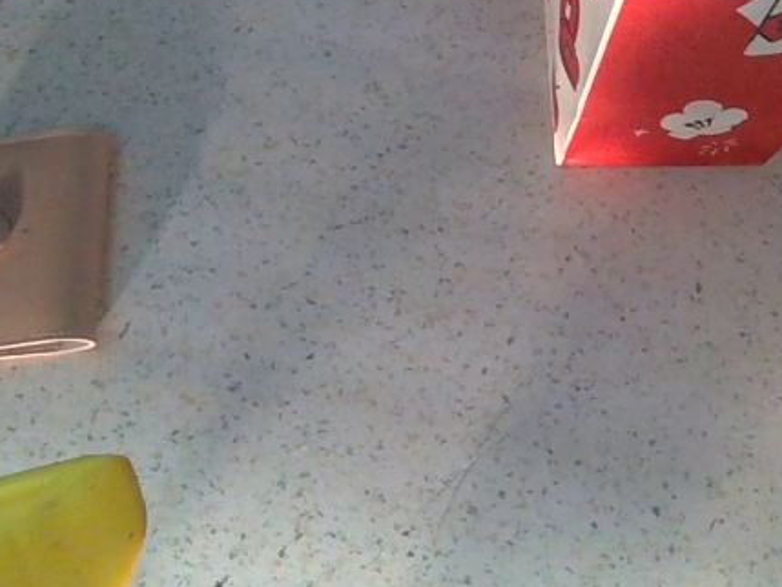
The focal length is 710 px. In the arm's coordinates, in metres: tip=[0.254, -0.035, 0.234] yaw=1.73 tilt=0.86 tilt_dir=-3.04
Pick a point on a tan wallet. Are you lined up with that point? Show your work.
Tan wallet: pixel (8, 248)
Spot straight below the gripper: (452, 519)
Offset right in the image ≈ -0.202 m
Offset up in the image ≈ 0.108 m
Image right, in the arm's axes = (cos(yaw), sin(yaw)) = (cos(1.73), sin(1.73)) = (-0.159, 0.987)
Image up, in the arm's axes = (-sin(yaw), cos(yaw)) = (-0.987, -0.159)
Move = offset right * image right + offset up * image up = -0.202 * (-0.159, 0.987) + 0.108 * (-0.987, -0.159) = (-0.074, -0.217) m
Goal = tip + move = (0.254, -0.035) + (-0.074, -0.217) = (0.180, -0.252) m
Distance to move = sqrt((-0.074)^2 + (-0.217)^2) = 0.229 m
Lined up (within 0.02 m)? 0.229 >= 0.02, so no
